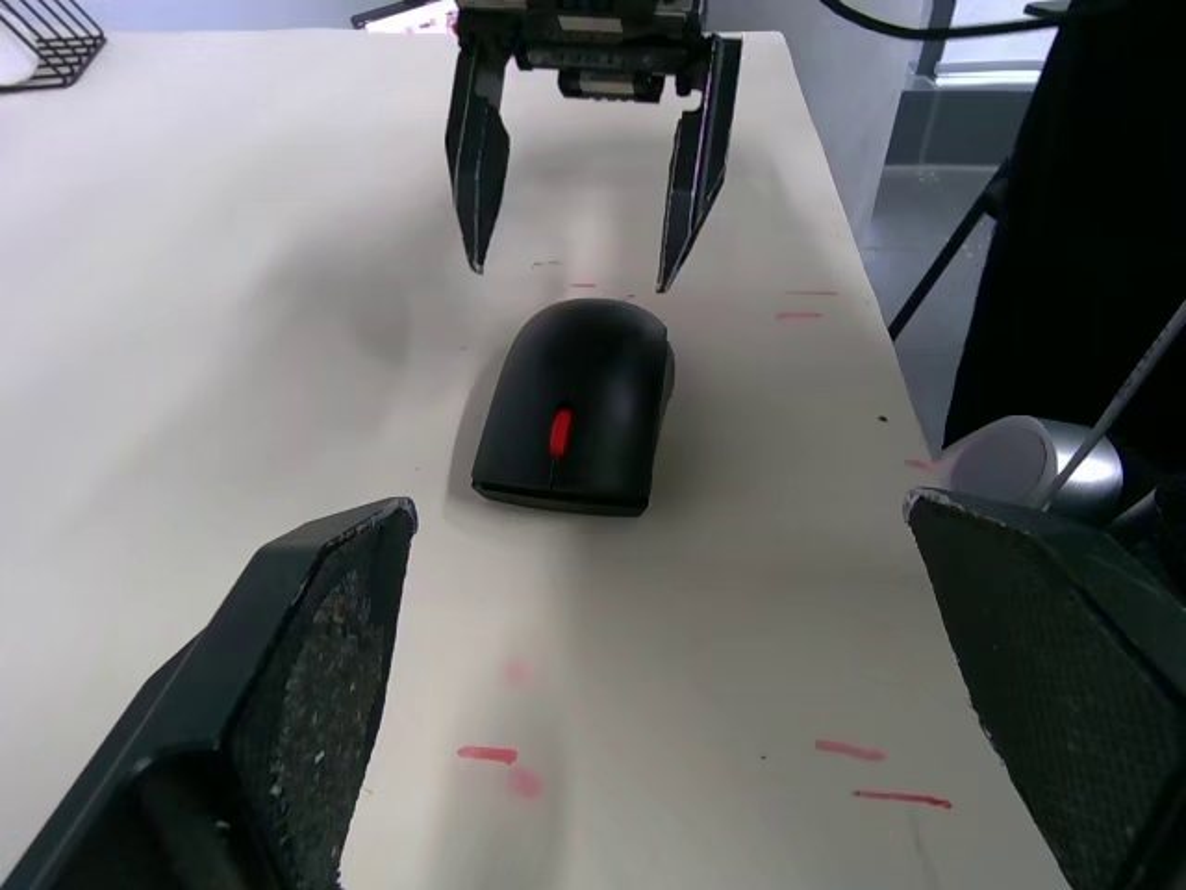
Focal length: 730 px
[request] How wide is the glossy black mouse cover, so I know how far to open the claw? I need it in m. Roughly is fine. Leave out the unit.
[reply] 0.06
